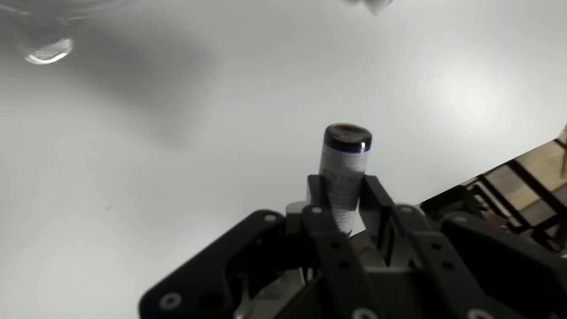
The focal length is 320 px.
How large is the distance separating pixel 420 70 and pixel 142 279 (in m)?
0.355

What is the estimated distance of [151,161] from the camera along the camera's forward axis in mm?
240

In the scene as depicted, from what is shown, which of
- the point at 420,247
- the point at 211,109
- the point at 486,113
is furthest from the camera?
the point at 486,113

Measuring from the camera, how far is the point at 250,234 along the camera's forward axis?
109mm

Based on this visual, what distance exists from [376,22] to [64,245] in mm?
305

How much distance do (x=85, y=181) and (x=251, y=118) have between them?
0.127 m

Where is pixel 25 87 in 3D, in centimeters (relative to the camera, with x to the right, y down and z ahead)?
(-13.8, -3.9, 17.3)

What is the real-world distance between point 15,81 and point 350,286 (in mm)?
194

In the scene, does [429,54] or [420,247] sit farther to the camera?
[429,54]

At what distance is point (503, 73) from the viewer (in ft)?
1.033

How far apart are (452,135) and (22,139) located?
1.269 ft

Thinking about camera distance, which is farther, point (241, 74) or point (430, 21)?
point (430, 21)

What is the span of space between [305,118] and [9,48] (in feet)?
0.605

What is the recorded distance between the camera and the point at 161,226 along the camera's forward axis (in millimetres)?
304

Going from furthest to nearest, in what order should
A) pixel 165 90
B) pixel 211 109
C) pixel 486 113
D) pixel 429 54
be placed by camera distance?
pixel 486 113, pixel 429 54, pixel 211 109, pixel 165 90

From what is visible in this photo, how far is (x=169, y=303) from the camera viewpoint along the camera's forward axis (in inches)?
3.18

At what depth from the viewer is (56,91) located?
0.180 m

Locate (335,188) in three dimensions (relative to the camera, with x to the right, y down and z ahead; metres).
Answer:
(0.024, 0.014, 0.159)

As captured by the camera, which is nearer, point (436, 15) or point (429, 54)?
point (436, 15)

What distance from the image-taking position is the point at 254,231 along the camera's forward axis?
4.39 inches

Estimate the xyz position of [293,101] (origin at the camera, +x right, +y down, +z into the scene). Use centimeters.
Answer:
(0.6, -4.5, 24.5)

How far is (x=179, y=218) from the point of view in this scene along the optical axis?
0.305 meters

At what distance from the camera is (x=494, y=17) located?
0.839 ft
